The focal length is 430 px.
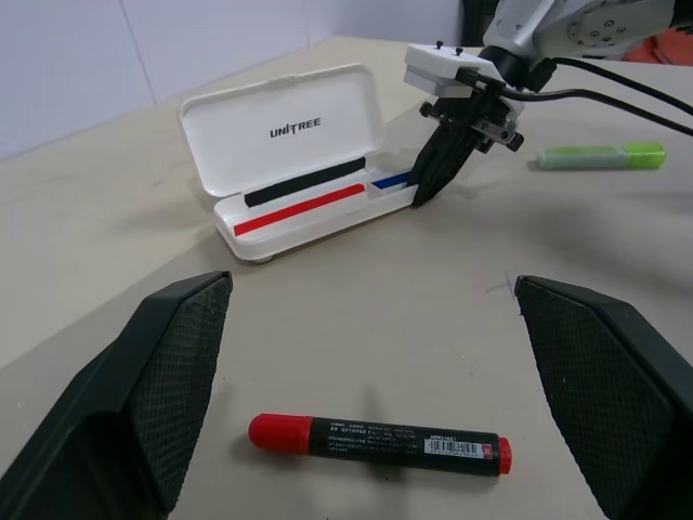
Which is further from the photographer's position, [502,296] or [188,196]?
[188,196]

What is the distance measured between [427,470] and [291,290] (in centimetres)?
14.1

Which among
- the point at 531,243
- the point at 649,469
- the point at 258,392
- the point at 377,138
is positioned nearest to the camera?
the point at 649,469

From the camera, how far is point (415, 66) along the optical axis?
0.304 meters

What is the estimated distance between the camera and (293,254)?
0.315 metres

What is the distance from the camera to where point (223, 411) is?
0.215 meters

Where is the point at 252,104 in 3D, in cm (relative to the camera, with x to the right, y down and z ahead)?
(-7.2, -12.3, 33.0)

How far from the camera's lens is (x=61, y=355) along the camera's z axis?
10.20 inches

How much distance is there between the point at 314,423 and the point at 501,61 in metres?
0.280

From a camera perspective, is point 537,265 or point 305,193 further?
point 305,193

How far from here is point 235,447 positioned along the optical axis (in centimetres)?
20.1

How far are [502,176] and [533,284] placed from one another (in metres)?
0.310

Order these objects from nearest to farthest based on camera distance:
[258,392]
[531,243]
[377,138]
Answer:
[258,392] → [531,243] → [377,138]

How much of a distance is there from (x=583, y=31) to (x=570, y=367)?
0.949ft

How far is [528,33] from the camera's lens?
29.9 centimetres

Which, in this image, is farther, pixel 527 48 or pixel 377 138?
pixel 377 138

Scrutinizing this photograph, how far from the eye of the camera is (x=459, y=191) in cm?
36.5

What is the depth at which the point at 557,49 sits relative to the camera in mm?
299

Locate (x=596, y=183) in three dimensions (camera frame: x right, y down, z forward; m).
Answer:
(0.212, -0.068, 0.359)

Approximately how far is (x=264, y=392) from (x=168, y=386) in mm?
161

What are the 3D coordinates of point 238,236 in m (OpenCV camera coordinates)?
(-0.079, -0.020, 0.318)

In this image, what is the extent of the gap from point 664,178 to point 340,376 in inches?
13.11

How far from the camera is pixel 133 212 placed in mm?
393
